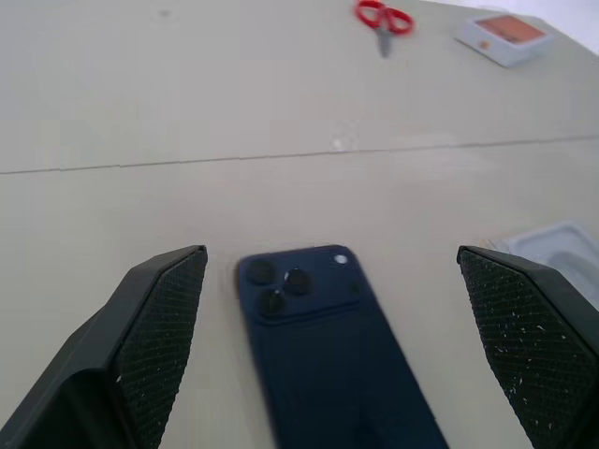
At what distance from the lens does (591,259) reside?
273 millimetres

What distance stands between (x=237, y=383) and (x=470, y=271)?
0.392 feet

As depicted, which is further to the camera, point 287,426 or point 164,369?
point 287,426

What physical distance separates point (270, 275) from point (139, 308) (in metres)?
0.135

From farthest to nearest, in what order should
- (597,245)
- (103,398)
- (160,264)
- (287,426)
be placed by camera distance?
(597,245), (287,426), (160,264), (103,398)

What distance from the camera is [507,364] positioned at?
7.9cm

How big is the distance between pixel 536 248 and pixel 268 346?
223mm

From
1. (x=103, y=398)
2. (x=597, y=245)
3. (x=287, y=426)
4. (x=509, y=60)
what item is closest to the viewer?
(x=103, y=398)

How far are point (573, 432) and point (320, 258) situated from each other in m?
0.158

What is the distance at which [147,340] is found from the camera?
6.6cm

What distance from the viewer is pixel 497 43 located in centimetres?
47.3

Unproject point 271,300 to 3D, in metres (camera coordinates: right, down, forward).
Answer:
(-0.014, 0.039, 0.189)

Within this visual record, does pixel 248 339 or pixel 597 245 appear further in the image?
pixel 597 245

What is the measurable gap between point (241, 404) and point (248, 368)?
0.018 meters

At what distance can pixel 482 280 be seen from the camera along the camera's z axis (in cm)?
9.1

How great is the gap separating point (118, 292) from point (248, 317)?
0.118 m

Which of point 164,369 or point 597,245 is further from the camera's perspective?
point 597,245

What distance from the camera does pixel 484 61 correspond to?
48.8 cm

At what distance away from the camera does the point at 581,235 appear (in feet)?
0.950

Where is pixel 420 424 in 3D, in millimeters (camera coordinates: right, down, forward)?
(55, 92, 167)

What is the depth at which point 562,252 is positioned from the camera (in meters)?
0.276

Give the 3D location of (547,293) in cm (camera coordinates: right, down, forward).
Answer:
(4.7, 1.3, 6.9)

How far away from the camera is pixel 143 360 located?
65mm
